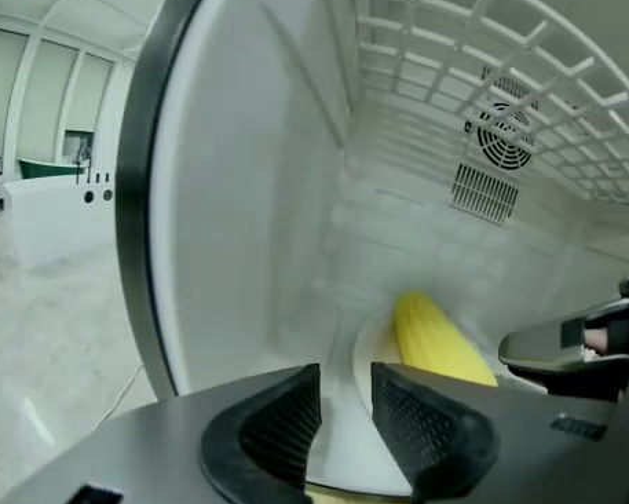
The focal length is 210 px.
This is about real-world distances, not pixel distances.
- Can you measure pixel (482,88) to pixel (266,366)?
- 11 inches
- How far off is pixel (375,446) from whoever took this picture?
- 4 inches
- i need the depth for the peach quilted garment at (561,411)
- I can't find the peach quilted garment in this picture.
- Does the camera see the round fan grille at (500,132) at a greater distance than pixel (377,456)?
- Yep
